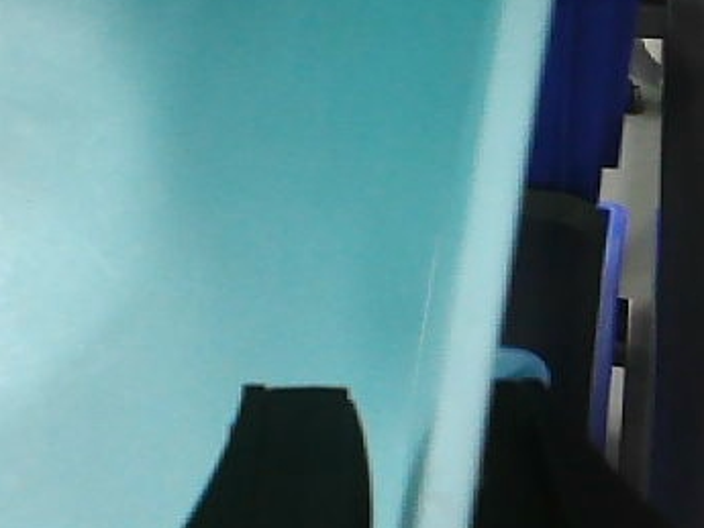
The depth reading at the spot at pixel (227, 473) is 3.7 in.
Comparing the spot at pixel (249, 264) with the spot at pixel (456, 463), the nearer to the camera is the spot at pixel (456, 463).
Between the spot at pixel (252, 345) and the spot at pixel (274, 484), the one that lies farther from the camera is the spot at pixel (252, 345).
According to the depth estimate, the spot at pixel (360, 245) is 7.6 in from the camera.
